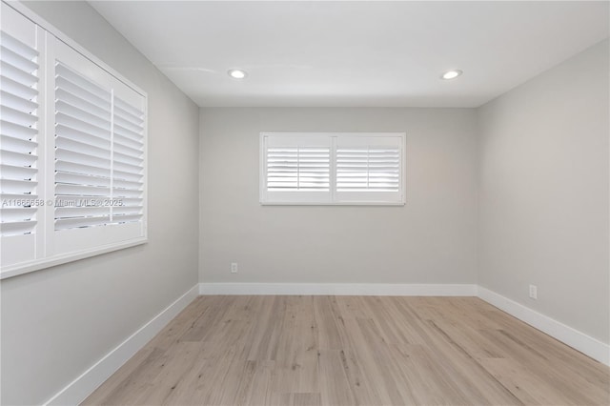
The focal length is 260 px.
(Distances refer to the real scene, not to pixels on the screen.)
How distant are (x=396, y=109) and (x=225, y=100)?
2.22 metres

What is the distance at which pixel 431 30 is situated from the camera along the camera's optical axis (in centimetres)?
190

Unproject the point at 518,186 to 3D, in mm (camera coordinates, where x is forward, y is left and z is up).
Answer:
(2803, -2285, 178)

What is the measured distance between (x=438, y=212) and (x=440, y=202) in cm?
13

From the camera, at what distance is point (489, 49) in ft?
6.96

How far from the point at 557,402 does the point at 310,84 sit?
3.12 metres

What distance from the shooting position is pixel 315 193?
347 cm

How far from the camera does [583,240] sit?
7.07ft

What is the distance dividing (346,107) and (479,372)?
9.96 ft

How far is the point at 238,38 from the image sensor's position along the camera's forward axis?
6.51ft

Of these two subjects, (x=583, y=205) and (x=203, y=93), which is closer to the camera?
(x=583, y=205)

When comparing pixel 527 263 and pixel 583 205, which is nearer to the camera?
pixel 583 205

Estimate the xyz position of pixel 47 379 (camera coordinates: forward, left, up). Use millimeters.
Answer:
(1396, 1372, -941)

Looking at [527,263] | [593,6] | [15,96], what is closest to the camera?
[15,96]

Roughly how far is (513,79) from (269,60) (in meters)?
2.45

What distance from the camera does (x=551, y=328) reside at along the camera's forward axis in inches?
95.1

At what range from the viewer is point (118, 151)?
6.27ft

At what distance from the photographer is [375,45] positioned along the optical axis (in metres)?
2.07

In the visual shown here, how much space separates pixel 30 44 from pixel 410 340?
322 centimetres

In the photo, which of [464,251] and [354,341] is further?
[464,251]

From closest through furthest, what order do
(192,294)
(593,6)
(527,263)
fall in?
(593,6) < (527,263) < (192,294)

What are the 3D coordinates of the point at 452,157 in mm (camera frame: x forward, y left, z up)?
(3484, -1955, 601)

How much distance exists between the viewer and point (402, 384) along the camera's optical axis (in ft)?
5.82
